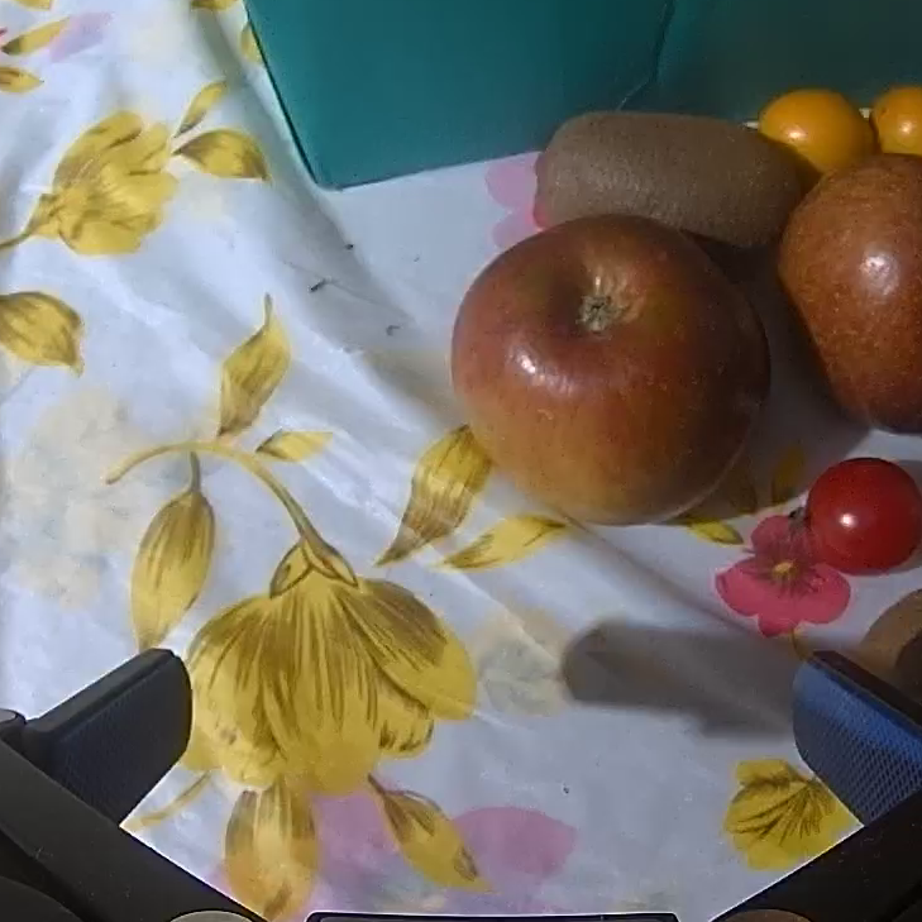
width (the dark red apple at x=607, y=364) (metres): 0.063
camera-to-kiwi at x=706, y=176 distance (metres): 0.223
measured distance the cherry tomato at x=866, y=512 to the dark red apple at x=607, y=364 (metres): 0.070
